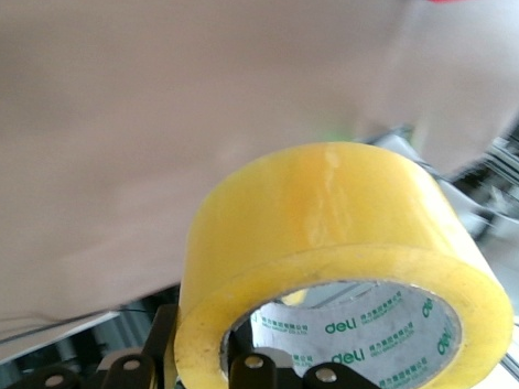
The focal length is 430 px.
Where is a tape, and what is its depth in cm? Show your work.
Location: (342, 220)
Edges: (184, 276), (494, 277)
Size in the image = √((494 − 184)² + (277 − 276)²) = 310 px
Real size ≈ 8.9 cm
Depth = focal length × real size / size in the image = 430 × 8.9 / 310 = 12.3 cm
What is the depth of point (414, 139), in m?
1.063
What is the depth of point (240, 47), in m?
0.579
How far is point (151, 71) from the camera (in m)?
0.525
